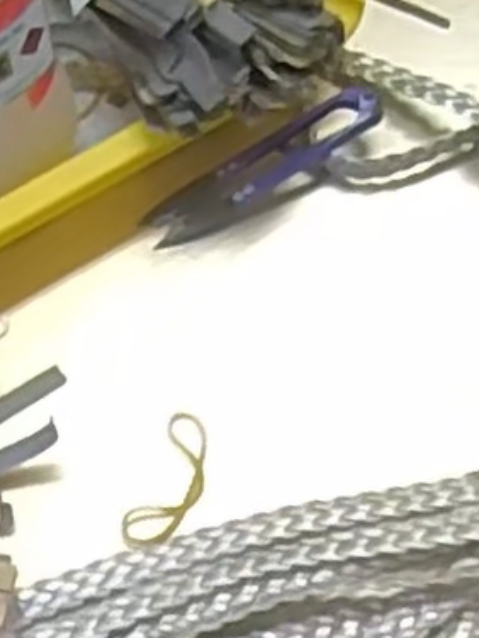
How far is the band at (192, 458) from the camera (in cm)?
39.3
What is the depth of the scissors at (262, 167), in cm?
43.8
